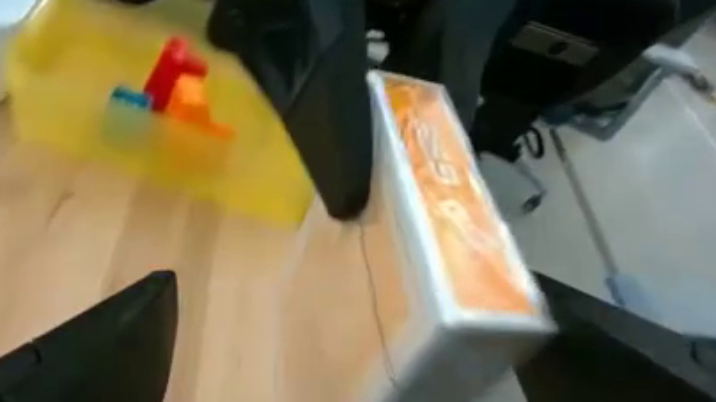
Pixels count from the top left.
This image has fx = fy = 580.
Euclidean distance the surface at <305, 27> to the surface at <360, 245>: 5.6 centimetres
depth reading for the surface at <305, 27>: 14.0 centimetres
shallower of the surface at <598, 355> and the surface at <607, 117>: the surface at <598, 355>
range the surface at <560, 250> to the surface at <607, 117>: 57.9 centimetres
depth of the surface at <642, 133>: 348.6 centimetres
range to the surface at <436, 110>: 13.1 centimetres
far object the surface at <560, 250> vs the surface at <360, 245>: the surface at <560, 250>
